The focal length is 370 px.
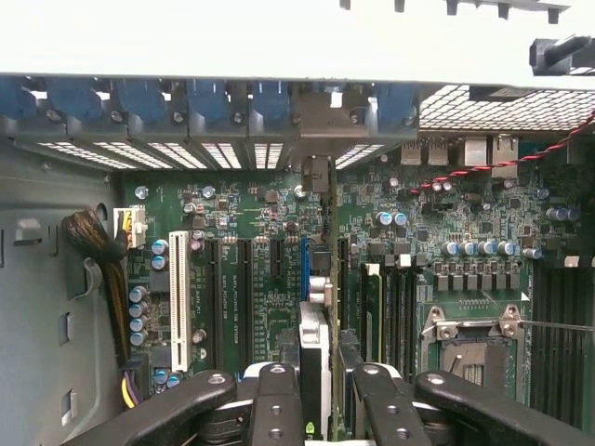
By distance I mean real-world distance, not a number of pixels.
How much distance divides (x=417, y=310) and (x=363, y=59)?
0.654 feet

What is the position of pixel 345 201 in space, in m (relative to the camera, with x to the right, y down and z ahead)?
(0.032, -0.017, 0.242)

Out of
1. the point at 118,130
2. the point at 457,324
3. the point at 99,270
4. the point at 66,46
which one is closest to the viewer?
the point at 66,46

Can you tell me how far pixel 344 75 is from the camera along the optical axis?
0.290ft

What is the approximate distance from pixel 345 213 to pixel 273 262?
0.189 ft

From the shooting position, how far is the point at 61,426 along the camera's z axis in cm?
17.0

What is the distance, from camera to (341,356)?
0.13 metres

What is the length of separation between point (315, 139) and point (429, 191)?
140 millimetres

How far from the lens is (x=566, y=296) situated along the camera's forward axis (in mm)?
258

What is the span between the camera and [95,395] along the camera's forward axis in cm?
20.3

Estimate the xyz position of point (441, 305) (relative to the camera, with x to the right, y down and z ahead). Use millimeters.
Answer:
(99, 53, 250)

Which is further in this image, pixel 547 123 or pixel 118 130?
pixel 547 123

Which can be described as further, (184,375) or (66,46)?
(184,375)

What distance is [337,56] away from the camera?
0.09 m

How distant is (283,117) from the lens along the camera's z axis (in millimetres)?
125

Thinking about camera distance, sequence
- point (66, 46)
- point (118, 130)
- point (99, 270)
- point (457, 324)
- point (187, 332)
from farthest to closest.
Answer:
1. point (457, 324)
2. point (187, 332)
3. point (99, 270)
4. point (118, 130)
5. point (66, 46)

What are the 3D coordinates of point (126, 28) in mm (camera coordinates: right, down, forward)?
(-39, -46, 83)

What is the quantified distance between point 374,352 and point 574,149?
0.18 meters

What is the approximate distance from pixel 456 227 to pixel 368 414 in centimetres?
19.5

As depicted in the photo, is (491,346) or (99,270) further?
(491,346)

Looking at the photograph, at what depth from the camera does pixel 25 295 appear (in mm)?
145

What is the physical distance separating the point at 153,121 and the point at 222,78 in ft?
0.15

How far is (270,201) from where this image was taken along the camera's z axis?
0.24m
